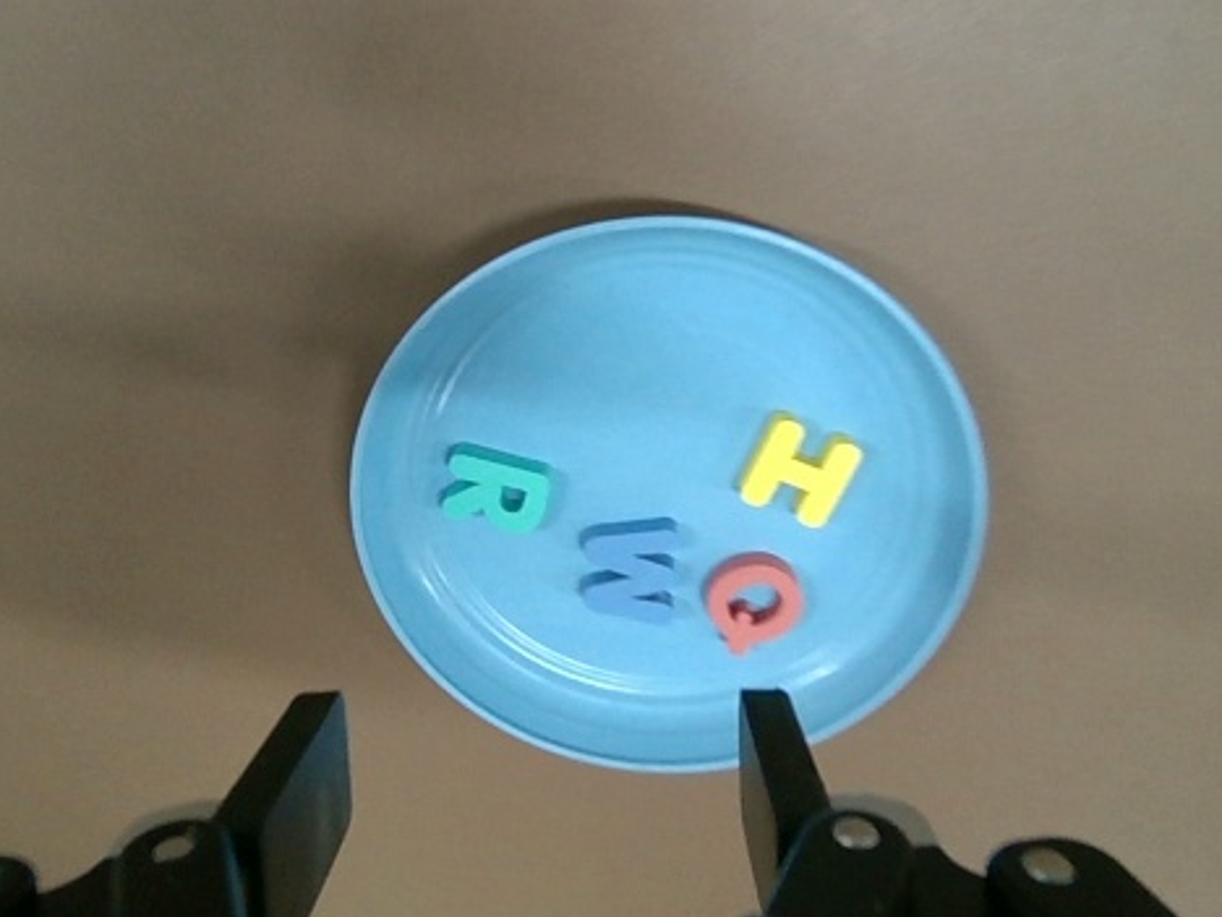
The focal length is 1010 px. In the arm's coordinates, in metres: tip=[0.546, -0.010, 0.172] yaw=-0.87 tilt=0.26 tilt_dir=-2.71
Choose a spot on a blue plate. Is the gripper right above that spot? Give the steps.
Blue plate: pixel (630, 356)
Going straight down, the gripper lands at: (604, 361)
Offset right in the image ≈ 0.009 m
Offset up in the image ≈ 0.001 m
Image right, in the arm's axes = (cos(yaw), sin(yaw)) = (cos(-0.87), sin(-0.87)) = (0.645, -0.764)
Image up, in the arm's axes = (-sin(yaw), cos(yaw)) = (0.764, 0.645)
Move = offset right * image right + offset up * image up = 0.009 * (0.645, -0.764) + 0.001 * (0.764, 0.645) = (0.007, -0.006) m
Target = tip + move = (0.546, -0.010) + (0.007, -0.006) = (0.553, -0.016) m
Distance to move = sqrt(0.007^2 + (-0.006)^2) = 0.009 m
Lined up (within 0.02 m)? 0.009 < 0.02, so yes
